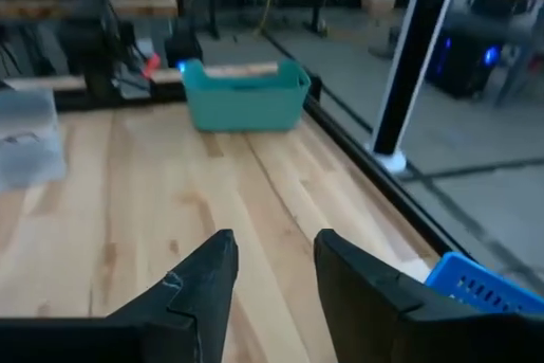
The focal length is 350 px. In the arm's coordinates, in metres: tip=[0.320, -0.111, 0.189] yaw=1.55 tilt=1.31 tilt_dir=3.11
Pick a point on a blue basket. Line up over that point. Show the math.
Blue basket: pixel (458, 279)
Going straight down, the gripper lands: below the picture
Error right in the picture ≈ 0.179 m
Error up in the picture ≈ 0.119 m
Picture right, in the arm's axes = (cos(yaw), sin(yaw)) = (cos(1.55), sin(1.55)) = (0.021, 1.000)
Picture up, in the arm's axes = (-sin(yaw), cos(yaw)) = (-1.000, 0.021)
Move = error right · picture right + error up · picture up = 0.179 · (0.021, 1.000) + 0.119 · (-1.000, 0.021) = (-0.115, 0.181) m
Target = tip + move = (0.320, -0.111) + (-0.115, 0.181) = (0.205, 0.070) m
Length of the move = √((-0.115)² + 0.181²) = 0.214 m
Lined up before the move (within 0.02 m)? 0.214 ≥ 0.02, so no
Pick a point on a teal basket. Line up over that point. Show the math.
Teal basket: pixel (236, 104)
Going straight down, the gripper lands: below the picture
Error right in the picture ≈ -0.026 m
Error up in the picture ≈ 0.430 m
Picture right, in the arm's axes = (cos(yaw), sin(yaw)) = (cos(1.55), sin(1.55)) = (0.021, 1.000)
Picture up, in the arm's axes = (-sin(yaw), cos(yaw)) = (-1.000, 0.021)
Move = error right · picture right + error up · picture up = -0.026 · (0.021, 1.000) + 0.430 · (-1.000, 0.021) = (-0.431, -0.017) m
Target = tip + move = (0.320, -0.111) + (-0.431, -0.017) = (-0.111, -0.128) m
Length of the move = √((-0.431)² + (-0.017)²) = 0.431 m
Lined up before the move (within 0.02 m)? 0.431 ≥ 0.02, so no
